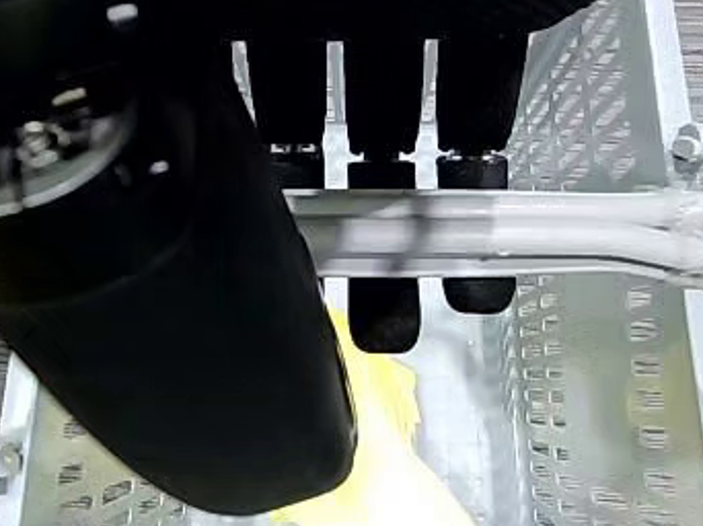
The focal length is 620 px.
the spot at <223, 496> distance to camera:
85 millimeters.
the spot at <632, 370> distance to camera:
261 millimeters.
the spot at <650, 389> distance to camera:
248 millimeters.
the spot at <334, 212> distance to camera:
100 millimeters.
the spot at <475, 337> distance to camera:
438 millimeters.
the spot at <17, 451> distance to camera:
226 millimeters.
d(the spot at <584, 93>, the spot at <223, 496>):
267 millimeters.
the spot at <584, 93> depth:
291 millimeters.
